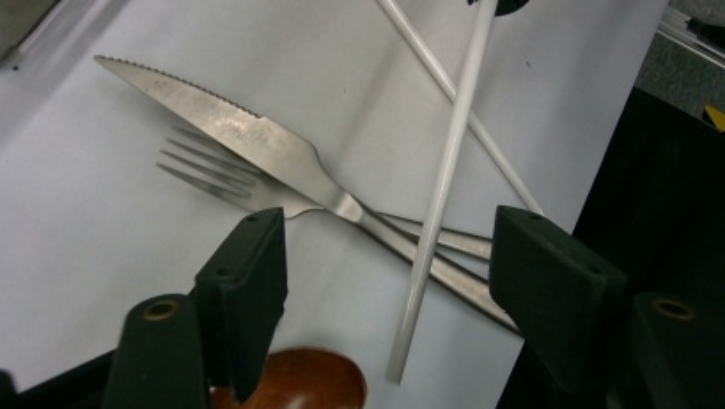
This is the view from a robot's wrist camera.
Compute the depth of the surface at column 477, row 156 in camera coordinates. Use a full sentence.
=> The surface at column 477, row 156 lies at roughly 18.9 cm from the camera.
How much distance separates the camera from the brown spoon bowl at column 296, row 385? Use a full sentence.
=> The z-distance from the camera to the brown spoon bowl at column 296, row 385 is 14.7 cm.
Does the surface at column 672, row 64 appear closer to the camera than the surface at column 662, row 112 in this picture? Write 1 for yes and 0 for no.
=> 0
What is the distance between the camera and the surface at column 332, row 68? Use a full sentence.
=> Relative to the camera, the surface at column 332, row 68 sits at a depth of 18.9 cm.
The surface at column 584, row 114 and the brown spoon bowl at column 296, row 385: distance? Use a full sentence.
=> A string stretched from the surface at column 584, row 114 to the brown spoon bowl at column 296, row 385 would measure 19.1 cm.
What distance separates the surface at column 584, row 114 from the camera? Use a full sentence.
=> The distance between the lens and the surface at column 584, row 114 is 20.1 cm.
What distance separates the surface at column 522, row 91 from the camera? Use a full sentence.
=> Seen from the camera, the surface at column 522, row 91 lies at a depth of 19.9 cm.
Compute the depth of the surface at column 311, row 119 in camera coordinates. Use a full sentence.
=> The surface at column 311, row 119 appears at a camera distance of 18.2 cm.
